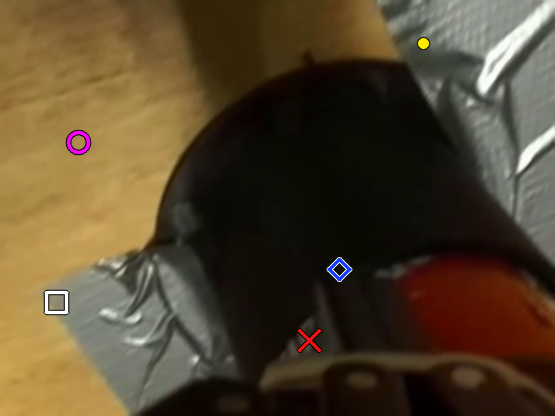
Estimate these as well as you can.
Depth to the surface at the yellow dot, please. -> Around 248 millimetres.
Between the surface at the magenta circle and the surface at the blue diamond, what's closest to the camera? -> It looks like the surface at the blue diamond is nearer.
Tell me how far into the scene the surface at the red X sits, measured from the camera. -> Depth: 186 millimetres.
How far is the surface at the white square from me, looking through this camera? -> Depth: 264 millimetres.
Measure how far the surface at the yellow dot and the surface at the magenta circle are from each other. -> Best guess: 94 millimetres.
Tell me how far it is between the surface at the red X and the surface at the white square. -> Just about 105 millimetres.
